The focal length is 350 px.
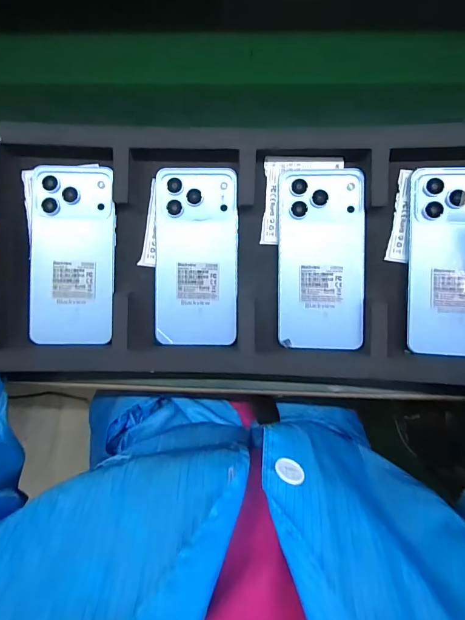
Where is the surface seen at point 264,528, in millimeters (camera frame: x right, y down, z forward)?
(17, 126, 246)

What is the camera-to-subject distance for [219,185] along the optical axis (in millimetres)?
307

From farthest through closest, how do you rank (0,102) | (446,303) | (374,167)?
(0,102)
(446,303)
(374,167)

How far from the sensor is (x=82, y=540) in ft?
0.781

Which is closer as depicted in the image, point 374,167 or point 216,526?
point 216,526

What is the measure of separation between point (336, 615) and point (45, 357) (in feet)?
0.890

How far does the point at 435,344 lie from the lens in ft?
1.103

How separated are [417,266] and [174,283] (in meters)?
0.218

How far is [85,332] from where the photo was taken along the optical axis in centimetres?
32.1

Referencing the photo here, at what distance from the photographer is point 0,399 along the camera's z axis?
1.101ft

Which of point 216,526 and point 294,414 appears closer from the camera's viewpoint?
point 216,526

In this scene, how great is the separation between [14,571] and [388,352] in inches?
12.00

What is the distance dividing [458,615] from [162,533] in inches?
6.62

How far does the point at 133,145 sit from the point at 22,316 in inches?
7.35

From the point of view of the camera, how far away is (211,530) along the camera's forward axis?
0.224 metres

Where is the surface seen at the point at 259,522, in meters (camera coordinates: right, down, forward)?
(0.014, 0.124, 0.247)

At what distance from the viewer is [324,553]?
23.5 cm

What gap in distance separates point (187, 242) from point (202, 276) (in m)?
0.035

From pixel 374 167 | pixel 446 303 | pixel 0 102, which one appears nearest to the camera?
pixel 374 167

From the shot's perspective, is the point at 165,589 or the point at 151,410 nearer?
the point at 165,589

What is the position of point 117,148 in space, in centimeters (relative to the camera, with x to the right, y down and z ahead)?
(-10.3, -14.7, 28.3)

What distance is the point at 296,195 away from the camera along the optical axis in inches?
12.20

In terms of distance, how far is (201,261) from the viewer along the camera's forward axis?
0.323 metres
